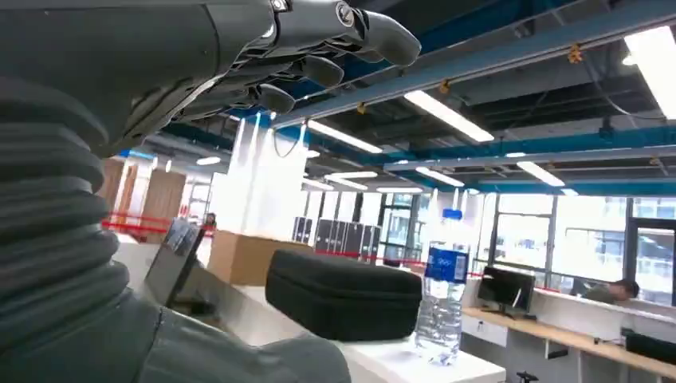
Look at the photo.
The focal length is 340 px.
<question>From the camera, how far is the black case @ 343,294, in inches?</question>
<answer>20.5 in</answer>
